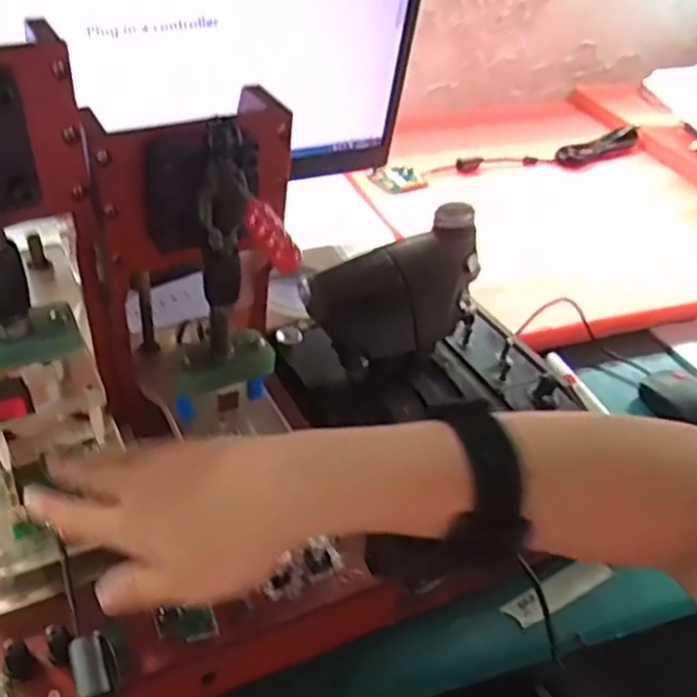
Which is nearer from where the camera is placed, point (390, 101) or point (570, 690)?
point (390, 101)

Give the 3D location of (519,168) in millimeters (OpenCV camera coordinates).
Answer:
(204, -220, 905)

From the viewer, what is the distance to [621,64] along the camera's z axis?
1.076 meters

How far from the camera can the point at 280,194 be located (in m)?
0.372

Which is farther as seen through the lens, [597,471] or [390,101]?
[390,101]

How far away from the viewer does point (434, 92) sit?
1004 mm

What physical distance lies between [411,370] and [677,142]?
631mm

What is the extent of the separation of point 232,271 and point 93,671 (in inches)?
8.41

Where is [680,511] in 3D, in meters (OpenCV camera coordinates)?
(0.139, 0.073, 0.298)

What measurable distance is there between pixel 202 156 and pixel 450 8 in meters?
0.733

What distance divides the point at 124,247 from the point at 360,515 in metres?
0.190

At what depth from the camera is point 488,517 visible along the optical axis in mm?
284

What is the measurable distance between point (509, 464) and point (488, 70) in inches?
33.64

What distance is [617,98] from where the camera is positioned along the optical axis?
1061 millimetres

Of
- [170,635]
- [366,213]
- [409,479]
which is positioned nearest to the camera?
[409,479]

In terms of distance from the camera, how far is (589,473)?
1.003ft

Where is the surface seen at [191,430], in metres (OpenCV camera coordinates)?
(-0.101, 0.053, 0.387)

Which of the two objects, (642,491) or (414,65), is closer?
(642,491)

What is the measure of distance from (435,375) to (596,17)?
776 millimetres

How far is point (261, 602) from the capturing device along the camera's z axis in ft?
1.130

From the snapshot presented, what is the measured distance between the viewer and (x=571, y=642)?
0.450 meters

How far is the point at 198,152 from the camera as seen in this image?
306 millimetres

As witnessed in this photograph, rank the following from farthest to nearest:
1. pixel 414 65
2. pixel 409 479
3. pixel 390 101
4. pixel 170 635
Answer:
pixel 414 65, pixel 390 101, pixel 170 635, pixel 409 479
